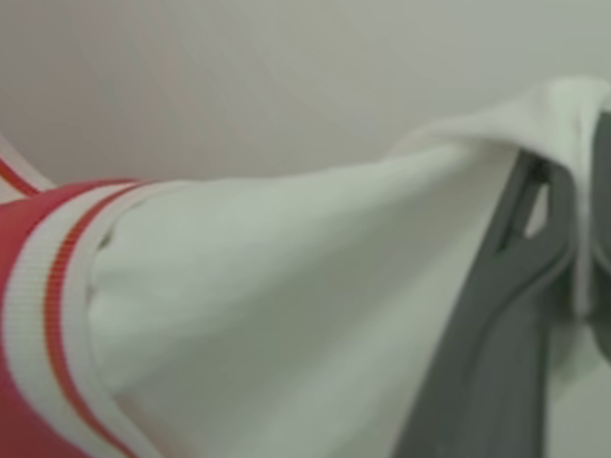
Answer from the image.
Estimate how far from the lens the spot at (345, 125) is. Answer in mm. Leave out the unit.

327

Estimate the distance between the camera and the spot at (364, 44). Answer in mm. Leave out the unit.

308

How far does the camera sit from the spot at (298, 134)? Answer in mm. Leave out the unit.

337

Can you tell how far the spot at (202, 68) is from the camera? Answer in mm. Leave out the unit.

342

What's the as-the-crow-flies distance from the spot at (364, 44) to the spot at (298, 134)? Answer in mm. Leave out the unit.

50

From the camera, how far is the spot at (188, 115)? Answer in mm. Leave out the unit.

355

